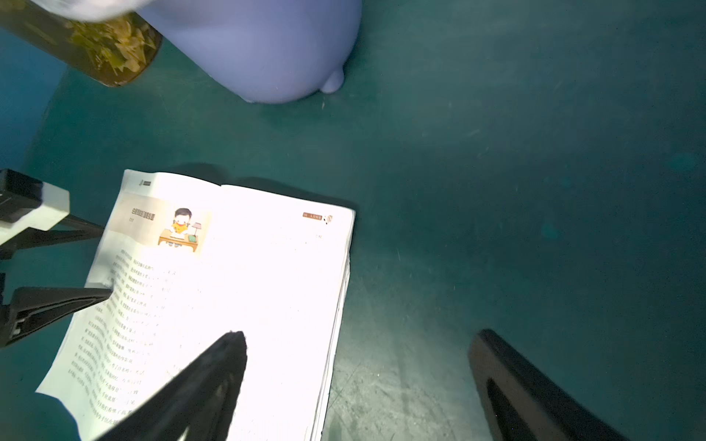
What's the straight distance from the point at [317, 88] over to the point at [241, 399], in cm?
Around 32.3 cm, point to point.

What's the straight distance from the point at [242, 424] over to the point at [117, 32], in cm?
Around 53.2 cm, point to point.

What's the straight distance from the point at [217, 109] over to the point at [230, 16], in cm?
Around 19.1 cm, point to point.

Is the point at [217, 109] out past 10 cm from the camera? True or false?
True.

Which sits further from the lens, the point at [317, 88] or the point at [242, 424]?
The point at [317, 88].

i need the depth for the point at [437, 350]
Use cm.
Roughly 21.8 cm from the viewpoint.

